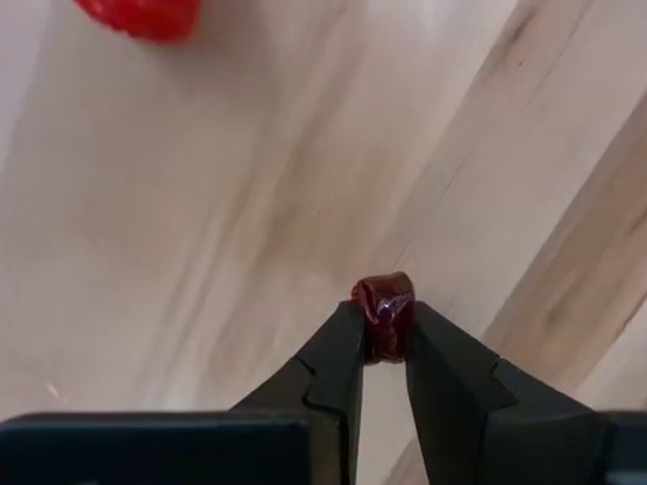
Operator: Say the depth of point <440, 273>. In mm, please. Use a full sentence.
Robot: The distance between the lens and point <440, 273> is 122 millimetres.
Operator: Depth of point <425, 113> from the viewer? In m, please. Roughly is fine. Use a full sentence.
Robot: The depth of point <425, 113> is 0.11 metres.
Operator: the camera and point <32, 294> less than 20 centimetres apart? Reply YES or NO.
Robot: YES.
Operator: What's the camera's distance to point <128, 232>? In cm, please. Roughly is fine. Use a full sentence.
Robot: The range from the camera to point <128, 232> is 11 centimetres.
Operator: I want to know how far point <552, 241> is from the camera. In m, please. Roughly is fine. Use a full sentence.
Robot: Point <552, 241> appears at a camera distance of 0.12 metres.
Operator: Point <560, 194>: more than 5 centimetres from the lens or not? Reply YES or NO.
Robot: YES.
